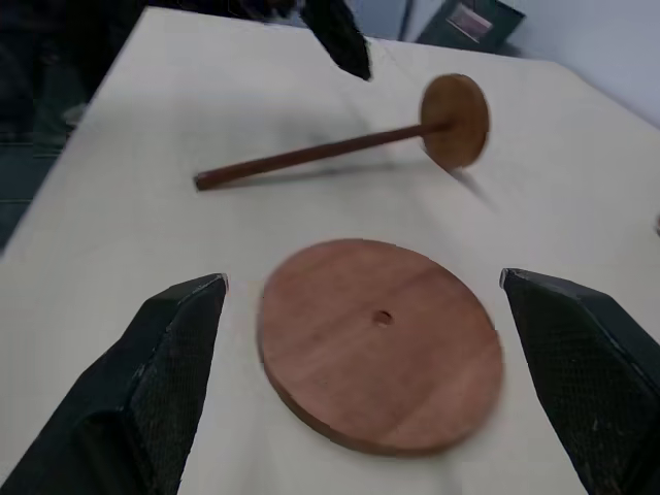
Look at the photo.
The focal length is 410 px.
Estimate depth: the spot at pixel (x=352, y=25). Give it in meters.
0.282 m, roughly.
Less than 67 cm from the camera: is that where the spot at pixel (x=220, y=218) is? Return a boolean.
True
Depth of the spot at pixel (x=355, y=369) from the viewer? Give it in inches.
The camera is 8.0 in from the spot at pixel (x=355, y=369).
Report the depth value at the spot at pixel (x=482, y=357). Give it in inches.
Estimated at 8.8 in.
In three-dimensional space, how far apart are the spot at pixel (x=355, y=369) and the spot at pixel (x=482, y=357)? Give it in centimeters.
Estimated: 7.4 cm.
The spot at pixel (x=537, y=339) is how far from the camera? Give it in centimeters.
Close to 8.6 cm.
